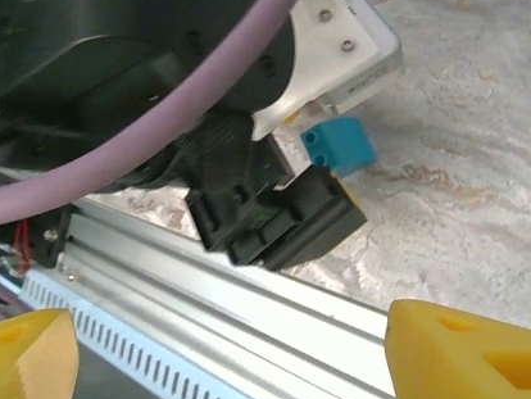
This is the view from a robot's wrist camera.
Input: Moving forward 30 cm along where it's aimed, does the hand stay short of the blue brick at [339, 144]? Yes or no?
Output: No.
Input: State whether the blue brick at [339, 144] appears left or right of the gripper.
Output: Right.
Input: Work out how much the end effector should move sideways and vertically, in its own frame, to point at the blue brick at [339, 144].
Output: 7.1 cm right; 6.5 cm down.
